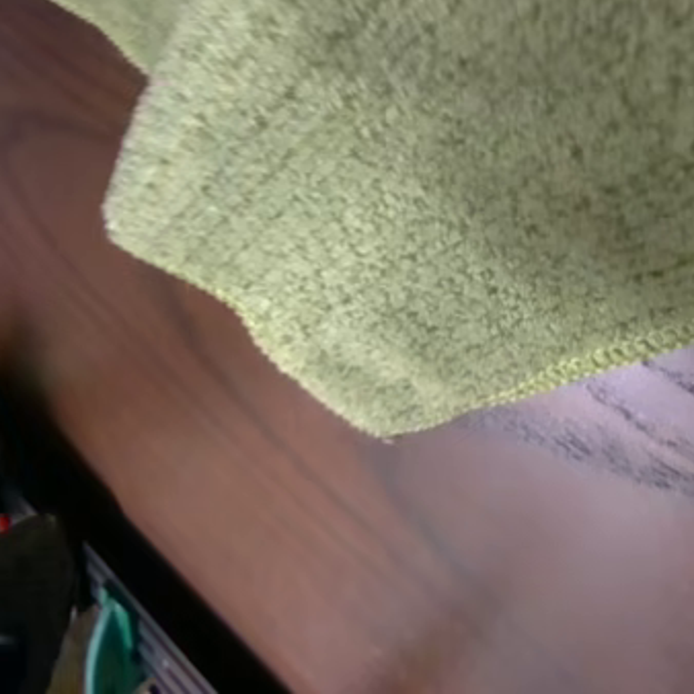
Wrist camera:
What would it take, sideways and vertically, for the arm to point at the yellow-green terry cloth near [506, 167] in inches? A rough figure will do.
Answer: 1 inch right, 2 inches up.
Find the distance between the yellow-green terry cloth near [506, 167] and the camera. I need it in inches. A rough figure will do.
Answer: Around 4 inches.
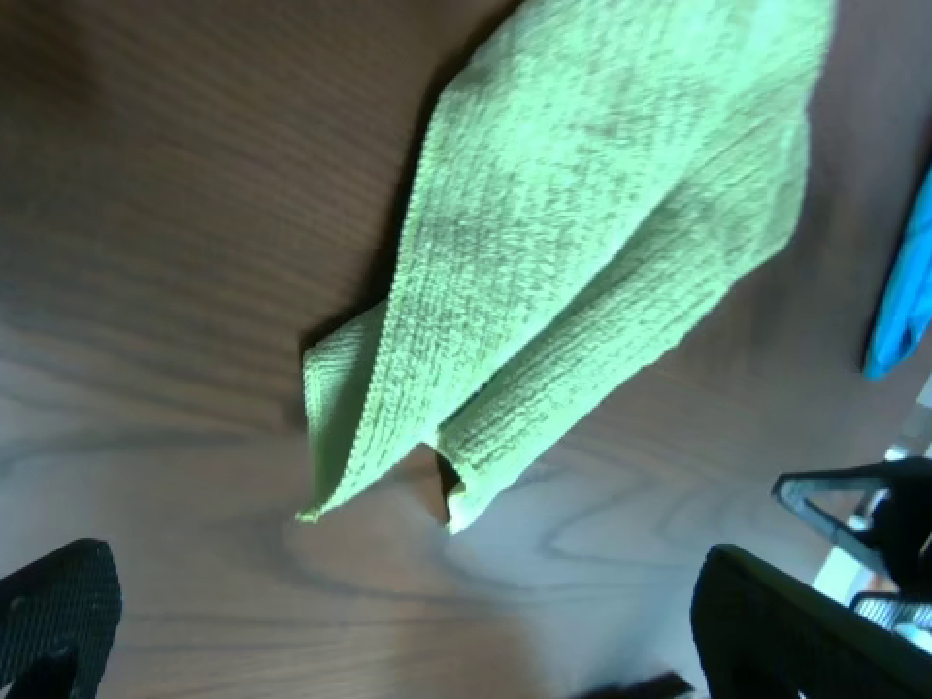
What would it take, sideways and vertically, for the arm to point at the yellow-green terry cloth near [608, 191] in inches? A rough figure will do.
Answer: 3 inches right, 1 inch up.
Find the distance between the yellow-green terry cloth near [608, 191] and the camera. I need it in inches. A rough figure will do.
Answer: Around 9 inches.
